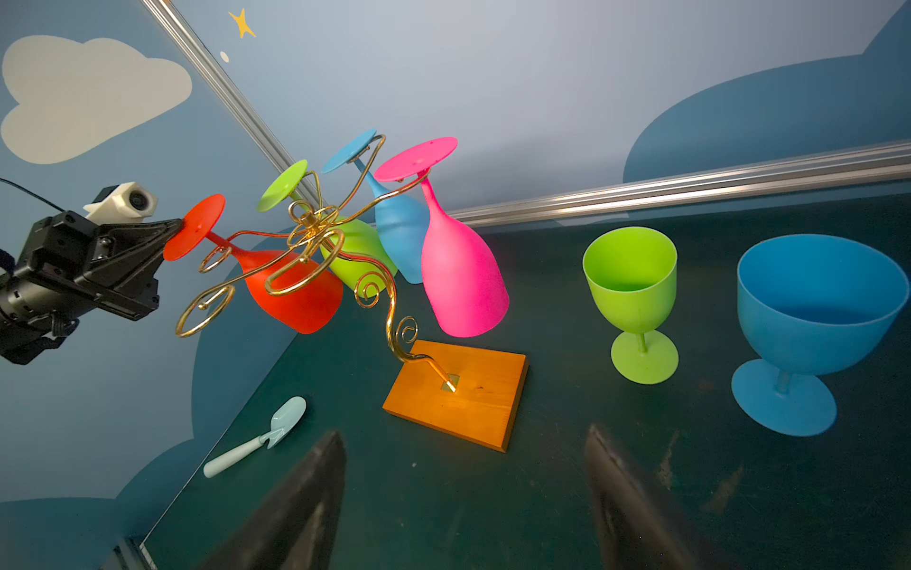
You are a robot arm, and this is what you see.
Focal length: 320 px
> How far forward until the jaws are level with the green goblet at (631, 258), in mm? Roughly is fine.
254mm.
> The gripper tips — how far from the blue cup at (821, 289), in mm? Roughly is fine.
346mm.
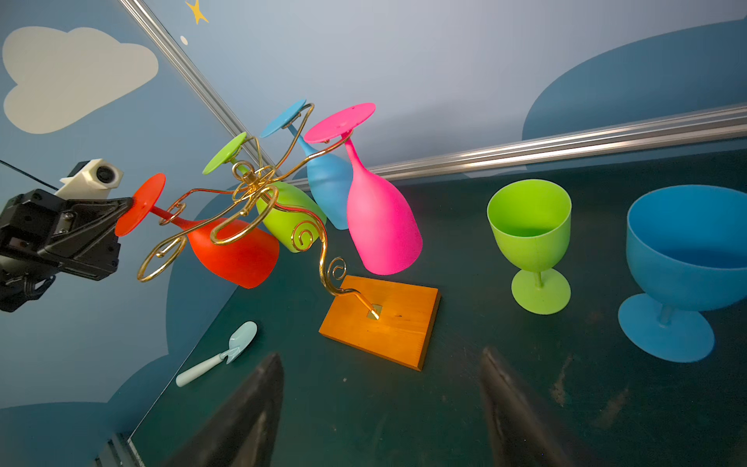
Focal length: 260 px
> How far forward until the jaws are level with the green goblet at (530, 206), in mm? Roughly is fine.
237mm.
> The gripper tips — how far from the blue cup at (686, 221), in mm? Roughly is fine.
332mm.
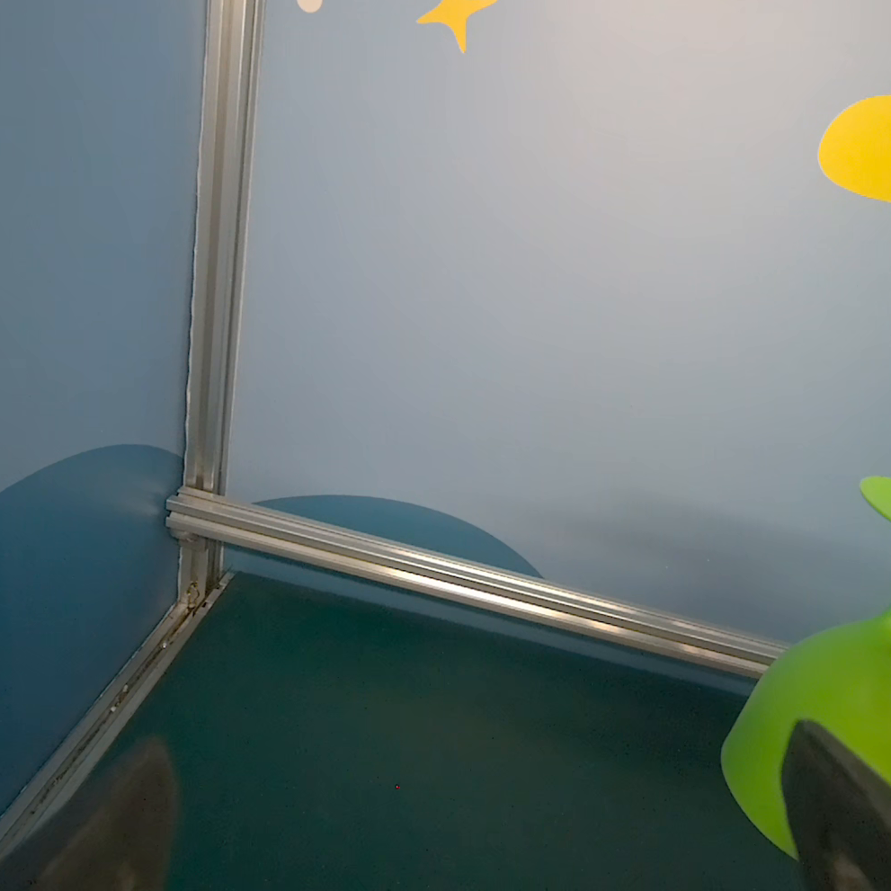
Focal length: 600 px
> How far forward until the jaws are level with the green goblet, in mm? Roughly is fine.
135mm.
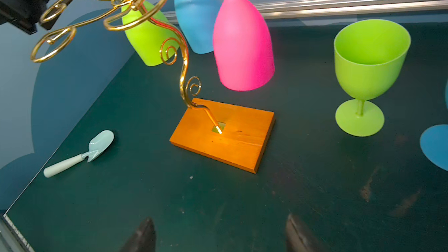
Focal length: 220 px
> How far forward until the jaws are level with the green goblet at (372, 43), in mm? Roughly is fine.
264mm.
